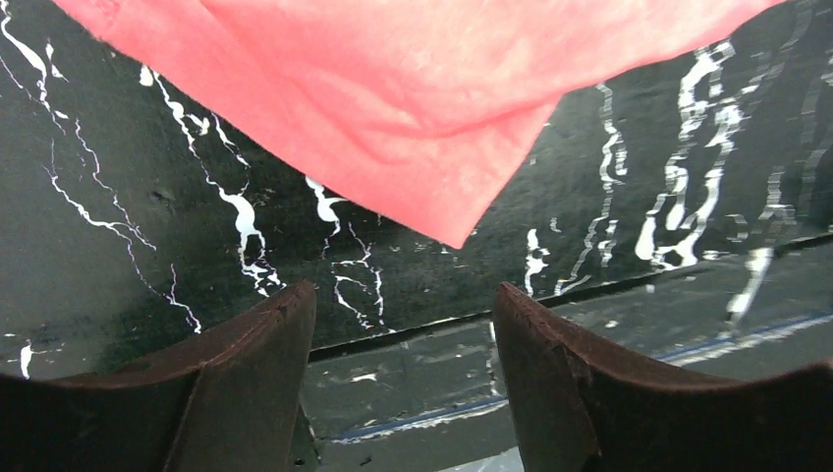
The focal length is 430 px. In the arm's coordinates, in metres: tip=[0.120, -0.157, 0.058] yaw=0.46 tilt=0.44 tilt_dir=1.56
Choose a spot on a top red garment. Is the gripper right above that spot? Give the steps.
Top red garment: pixel (397, 93)
Spot straight below the gripper: (381, 232)
Error right in the image ≈ 0.006 m
Error up in the image ≈ 0.060 m
Image right, in the arm's axes = (cos(yaw), sin(yaw)) = (cos(0.46), sin(0.46)) = (0.896, 0.444)
Image up, in the arm's axes = (-sin(yaw), cos(yaw)) = (-0.444, 0.896)
Move = error right × image right + error up × image up = 0.006 × (0.896, 0.444) + 0.060 × (-0.444, 0.896) = (-0.021, 0.056) m
Target = tip + move = (0.120, -0.157) + (-0.021, 0.056) = (0.099, -0.101) m
Length of the move = √((-0.021)² + 0.056²) = 0.060 m
Lined up (within 0.02 m)? 0.060 ≥ 0.02, so no
